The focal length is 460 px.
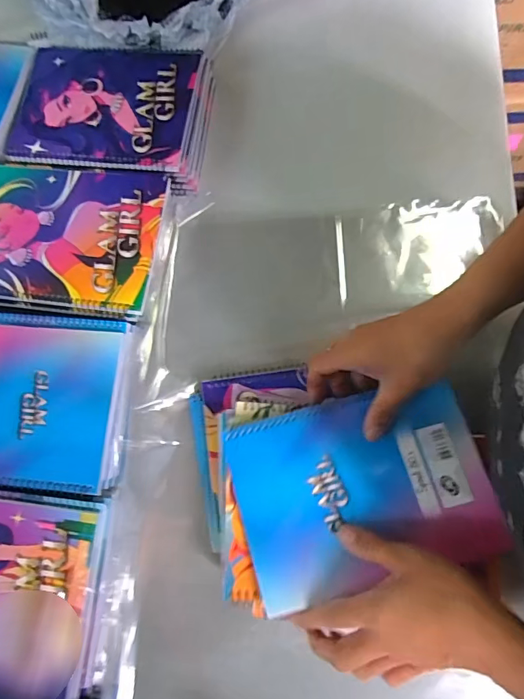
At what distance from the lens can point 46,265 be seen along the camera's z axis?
44.9cm

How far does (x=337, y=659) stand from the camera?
0.349m

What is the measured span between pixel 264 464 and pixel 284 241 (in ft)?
0.796

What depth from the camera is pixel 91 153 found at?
1.570 feet

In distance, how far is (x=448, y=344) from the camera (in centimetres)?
34.1

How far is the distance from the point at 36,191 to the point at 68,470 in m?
0.291

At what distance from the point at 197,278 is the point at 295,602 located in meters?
0.318

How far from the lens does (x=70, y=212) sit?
1.517 feet

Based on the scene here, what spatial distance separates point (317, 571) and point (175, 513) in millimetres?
142

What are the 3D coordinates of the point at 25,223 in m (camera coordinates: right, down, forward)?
(-0.248, -0.131, 0.461)

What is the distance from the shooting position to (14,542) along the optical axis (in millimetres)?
385

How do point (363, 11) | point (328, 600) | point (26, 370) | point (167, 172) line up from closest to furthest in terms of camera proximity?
point (328, 600), point (26, 370), point (167, 172), point (363, 11)

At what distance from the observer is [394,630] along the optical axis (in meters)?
0.322

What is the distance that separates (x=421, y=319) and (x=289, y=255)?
0.188 metres

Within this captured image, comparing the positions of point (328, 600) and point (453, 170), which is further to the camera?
point (453, 170)

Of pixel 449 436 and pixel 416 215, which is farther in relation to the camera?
pixel 416 215

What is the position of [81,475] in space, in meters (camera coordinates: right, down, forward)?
(-0.159, 0.111, 0.397)

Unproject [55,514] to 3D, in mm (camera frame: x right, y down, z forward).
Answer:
(-179, 142, 389)

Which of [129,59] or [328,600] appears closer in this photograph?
[328,600]

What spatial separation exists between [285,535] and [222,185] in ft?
1.196

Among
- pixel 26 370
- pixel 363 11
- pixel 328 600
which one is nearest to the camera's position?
pixel 328 600

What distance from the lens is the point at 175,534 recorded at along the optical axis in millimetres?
428

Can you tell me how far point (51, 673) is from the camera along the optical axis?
0.363 m
